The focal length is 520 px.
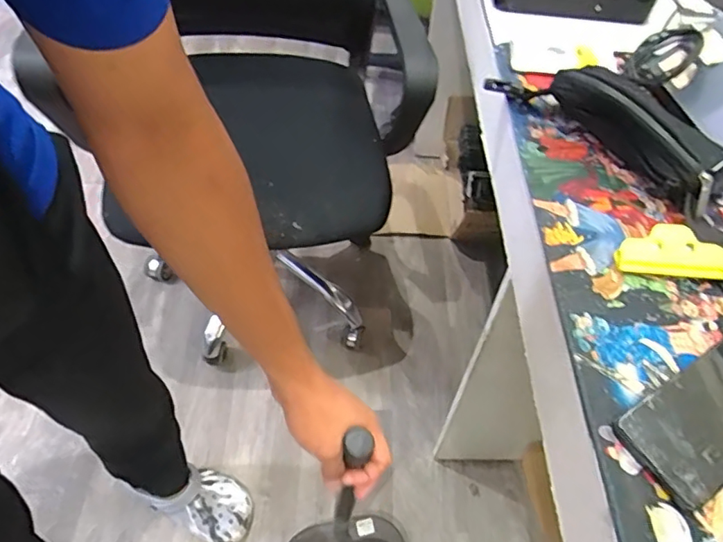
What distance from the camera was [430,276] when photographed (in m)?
1.435

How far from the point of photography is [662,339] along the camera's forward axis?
0.424 m

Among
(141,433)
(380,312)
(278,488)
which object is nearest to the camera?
(141,433)

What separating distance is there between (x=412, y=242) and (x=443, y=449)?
602 millimetres

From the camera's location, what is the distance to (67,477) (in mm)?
1081

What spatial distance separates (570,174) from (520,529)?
785mm

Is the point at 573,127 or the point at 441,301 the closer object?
the point at 573,127

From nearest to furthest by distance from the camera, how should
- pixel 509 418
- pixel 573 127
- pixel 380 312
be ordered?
pixel 573 127 < pixel 509 418 < pixel 380 312

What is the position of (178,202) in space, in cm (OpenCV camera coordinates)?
(-13.0, -4.9, 38.4)

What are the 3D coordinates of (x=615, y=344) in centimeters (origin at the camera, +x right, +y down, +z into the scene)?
(21.0, 6.0, 42.1)

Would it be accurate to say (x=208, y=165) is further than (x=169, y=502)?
No

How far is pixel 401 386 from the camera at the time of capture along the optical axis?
4.073 ft

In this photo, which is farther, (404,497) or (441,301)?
(441,301)

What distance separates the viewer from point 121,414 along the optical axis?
69.8 centimetres

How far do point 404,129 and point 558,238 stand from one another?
1.534ft

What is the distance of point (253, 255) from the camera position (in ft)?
1.395

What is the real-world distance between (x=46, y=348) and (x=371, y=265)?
0.928m

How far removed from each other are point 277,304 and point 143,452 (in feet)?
1.500

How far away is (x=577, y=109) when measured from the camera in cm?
55.5

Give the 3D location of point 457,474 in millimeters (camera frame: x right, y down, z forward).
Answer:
(206, 432, 1104)

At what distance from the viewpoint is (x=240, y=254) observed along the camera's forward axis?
419mm

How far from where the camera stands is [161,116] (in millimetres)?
348

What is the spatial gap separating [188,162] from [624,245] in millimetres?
379
